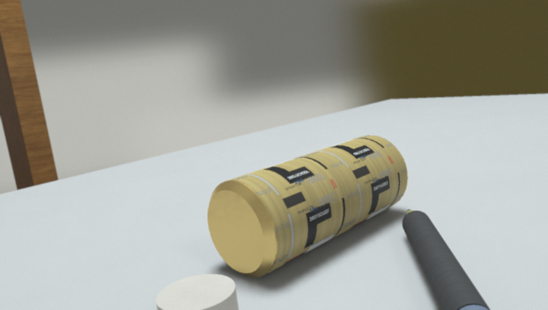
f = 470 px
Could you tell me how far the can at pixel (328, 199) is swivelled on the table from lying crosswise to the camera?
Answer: 45°
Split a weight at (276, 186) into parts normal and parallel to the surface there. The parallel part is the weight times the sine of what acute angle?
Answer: 38°
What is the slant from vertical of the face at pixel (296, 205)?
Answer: 23°
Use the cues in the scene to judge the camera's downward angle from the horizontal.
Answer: 11°
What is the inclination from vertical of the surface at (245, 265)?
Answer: 0°
